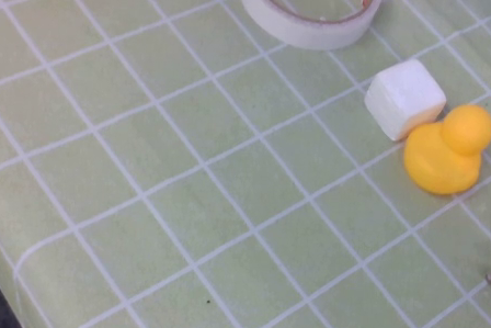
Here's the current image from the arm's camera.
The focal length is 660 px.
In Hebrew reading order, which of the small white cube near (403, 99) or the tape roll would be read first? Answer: The small white cube
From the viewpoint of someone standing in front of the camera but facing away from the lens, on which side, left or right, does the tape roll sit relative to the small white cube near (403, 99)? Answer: Left
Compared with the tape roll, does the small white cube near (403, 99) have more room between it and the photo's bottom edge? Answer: No
